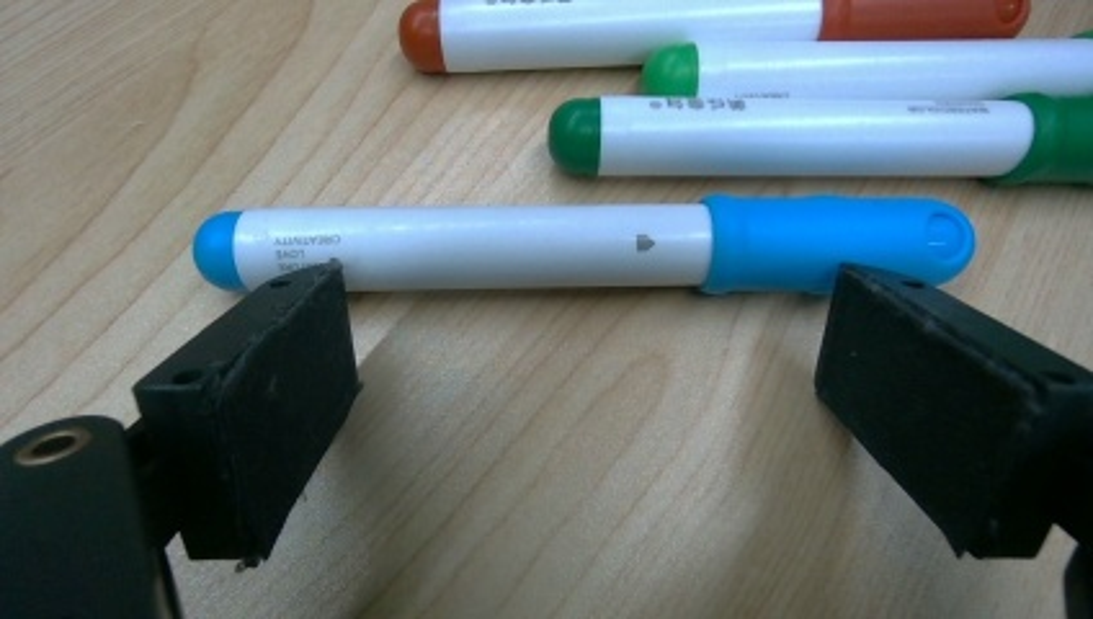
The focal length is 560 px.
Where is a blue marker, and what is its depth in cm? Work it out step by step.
Pixel: (723, 246)
Endpoints: (194, 245), (973, 245)
Apparent size = 973 - 194 = 779 px
True size ~ 13.3 cm
Distance = focal length * true size / apparent size = 560 * 13.3 / 779 = 9.6 cm
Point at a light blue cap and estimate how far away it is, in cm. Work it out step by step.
Pixel: (787, 238)
Endpoints: (715, 245), (973, 245)
Apparent size = 973 - 715 = 258 px
True size ~ 4.5 cm
Distance = focal length * true size / apparent size = 560 * 4.5 / 258 = 9.8 cm
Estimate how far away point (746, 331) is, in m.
0.103
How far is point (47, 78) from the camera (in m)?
0.127
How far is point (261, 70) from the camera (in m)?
0.128
